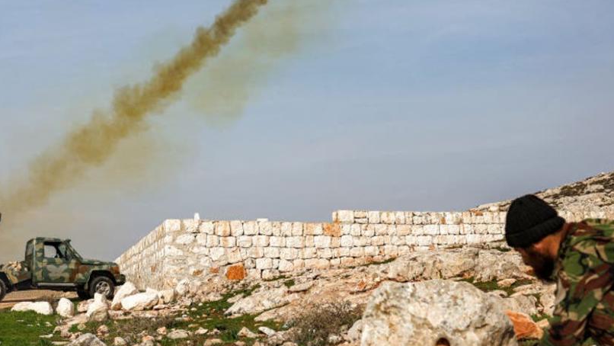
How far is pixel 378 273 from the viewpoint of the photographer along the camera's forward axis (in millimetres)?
16391

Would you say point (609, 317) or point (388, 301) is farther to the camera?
point (388, 301)

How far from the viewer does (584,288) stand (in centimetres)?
456

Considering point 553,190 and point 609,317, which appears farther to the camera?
point 553,190

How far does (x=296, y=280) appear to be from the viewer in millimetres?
18251

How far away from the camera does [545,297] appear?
10997mm

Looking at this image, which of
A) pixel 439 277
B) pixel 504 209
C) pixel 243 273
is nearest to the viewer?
pixel 439 277

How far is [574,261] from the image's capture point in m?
4.63

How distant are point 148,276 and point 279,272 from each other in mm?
3909

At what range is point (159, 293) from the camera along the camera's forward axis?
1880 centimetres

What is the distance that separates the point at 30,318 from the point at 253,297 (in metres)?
4.88

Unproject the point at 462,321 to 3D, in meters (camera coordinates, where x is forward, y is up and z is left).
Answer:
(6.01, -1.15, -1.21)

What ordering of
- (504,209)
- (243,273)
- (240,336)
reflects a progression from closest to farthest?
(240,336)
(243,273)
(504,209)

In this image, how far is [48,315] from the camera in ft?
58.5

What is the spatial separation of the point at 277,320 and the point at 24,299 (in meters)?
13.9

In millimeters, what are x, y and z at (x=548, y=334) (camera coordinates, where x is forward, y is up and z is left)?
(4649, -980, -1459)

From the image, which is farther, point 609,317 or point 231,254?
point 231,254

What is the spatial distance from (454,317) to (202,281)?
1490cm

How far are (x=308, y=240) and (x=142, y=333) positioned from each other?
9.52 m

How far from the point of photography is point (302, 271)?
20199 millimetres

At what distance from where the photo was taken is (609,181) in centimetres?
3722

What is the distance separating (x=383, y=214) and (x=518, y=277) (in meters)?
9.34

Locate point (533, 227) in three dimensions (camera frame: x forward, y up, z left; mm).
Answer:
(4773, -337, -1403)
